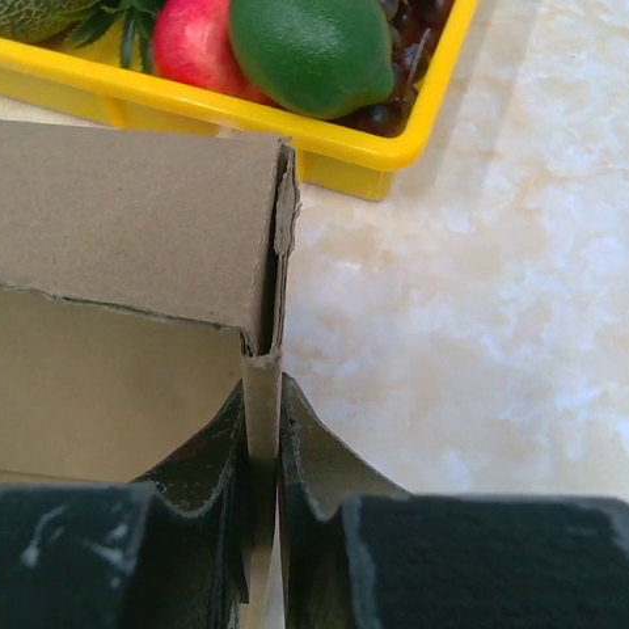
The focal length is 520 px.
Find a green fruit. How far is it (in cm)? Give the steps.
Pixel: (317, 55)
Edge pixels: (237, 59), (389, 59)
Size in the image = 389 - 237 = 152 px
Actual size ~ 7.1 cm
Depth = focal length * actual size / size in the image = 520 * 7.1 / 152 = 24.3 cm
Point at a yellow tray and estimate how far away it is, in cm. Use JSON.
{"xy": [81, 84], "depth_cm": 28.3}
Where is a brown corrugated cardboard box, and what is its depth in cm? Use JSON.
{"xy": [74, 285], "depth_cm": 8.0}
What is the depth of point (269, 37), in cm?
22.5
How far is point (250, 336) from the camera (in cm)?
7.8
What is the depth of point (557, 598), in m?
0.030
